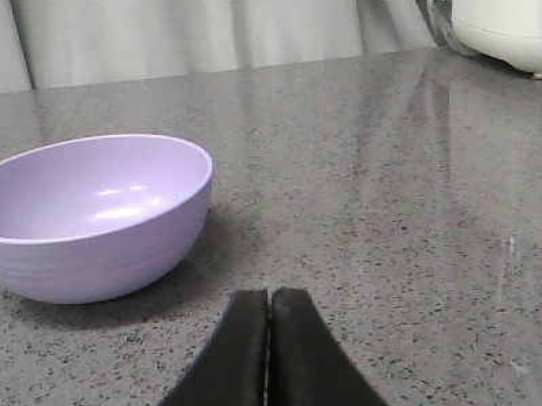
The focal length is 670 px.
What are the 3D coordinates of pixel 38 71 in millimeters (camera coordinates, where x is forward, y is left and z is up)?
(766, 263, 150)

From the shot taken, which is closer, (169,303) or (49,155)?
(169,303)

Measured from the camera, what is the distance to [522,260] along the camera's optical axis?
36.2 centimetres

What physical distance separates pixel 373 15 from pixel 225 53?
179mm

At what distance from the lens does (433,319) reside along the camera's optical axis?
0.32 meters

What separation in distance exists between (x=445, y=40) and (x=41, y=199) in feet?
1.83

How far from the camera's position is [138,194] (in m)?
0.41

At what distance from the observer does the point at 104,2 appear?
0.75 m

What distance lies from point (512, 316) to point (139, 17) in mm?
570

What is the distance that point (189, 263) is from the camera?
0.38m

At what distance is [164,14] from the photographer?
2.478 ft

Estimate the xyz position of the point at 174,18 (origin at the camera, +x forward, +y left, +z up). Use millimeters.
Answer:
(759, 109, 209)

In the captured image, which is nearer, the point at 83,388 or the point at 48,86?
the point at 83,388

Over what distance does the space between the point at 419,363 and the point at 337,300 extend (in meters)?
0.06

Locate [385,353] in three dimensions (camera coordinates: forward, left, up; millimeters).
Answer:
(303, -51, -66)

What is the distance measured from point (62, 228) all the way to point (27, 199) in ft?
0.08

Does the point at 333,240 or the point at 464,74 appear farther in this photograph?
the point at 464,74

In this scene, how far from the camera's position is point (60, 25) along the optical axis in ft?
2.48

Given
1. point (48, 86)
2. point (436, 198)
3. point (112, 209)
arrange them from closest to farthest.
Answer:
point (112, 209), point (436, 198), point (48, 86)

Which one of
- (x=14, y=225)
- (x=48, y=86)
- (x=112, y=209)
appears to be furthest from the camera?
(x=48, y=86)

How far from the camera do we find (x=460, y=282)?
0.35 metres

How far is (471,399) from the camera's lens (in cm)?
27.3

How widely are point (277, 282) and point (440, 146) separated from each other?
0.715ft
